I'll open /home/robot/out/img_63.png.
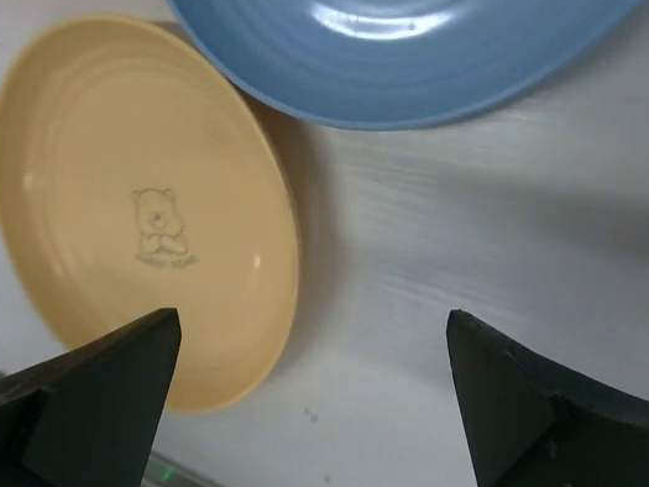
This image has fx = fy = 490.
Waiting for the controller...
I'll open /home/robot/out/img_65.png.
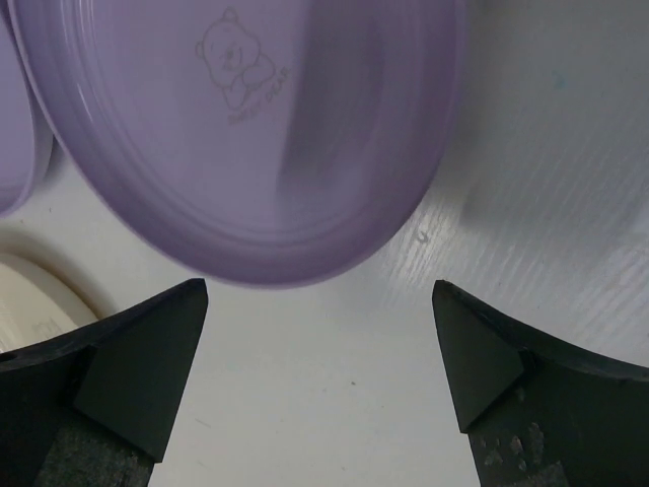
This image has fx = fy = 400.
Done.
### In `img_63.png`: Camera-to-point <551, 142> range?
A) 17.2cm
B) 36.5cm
A

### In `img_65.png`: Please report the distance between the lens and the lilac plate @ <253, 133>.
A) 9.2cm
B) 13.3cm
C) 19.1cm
C

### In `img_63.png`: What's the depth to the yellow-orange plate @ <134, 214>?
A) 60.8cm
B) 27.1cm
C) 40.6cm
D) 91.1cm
B

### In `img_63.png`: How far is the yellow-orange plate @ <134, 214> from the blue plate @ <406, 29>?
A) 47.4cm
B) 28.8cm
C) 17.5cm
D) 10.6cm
C

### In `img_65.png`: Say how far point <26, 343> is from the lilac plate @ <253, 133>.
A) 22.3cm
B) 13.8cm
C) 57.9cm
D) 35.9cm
D

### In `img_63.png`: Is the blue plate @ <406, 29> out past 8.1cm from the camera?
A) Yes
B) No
A

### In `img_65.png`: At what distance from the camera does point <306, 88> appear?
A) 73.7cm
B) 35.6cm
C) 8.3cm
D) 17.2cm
D

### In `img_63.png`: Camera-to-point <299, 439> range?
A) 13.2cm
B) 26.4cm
B

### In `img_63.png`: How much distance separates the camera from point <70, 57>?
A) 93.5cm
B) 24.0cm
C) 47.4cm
B

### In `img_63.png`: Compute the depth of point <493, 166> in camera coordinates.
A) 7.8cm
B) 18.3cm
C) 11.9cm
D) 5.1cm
B

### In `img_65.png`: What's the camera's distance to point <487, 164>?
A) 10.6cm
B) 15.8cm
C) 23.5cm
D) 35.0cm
B

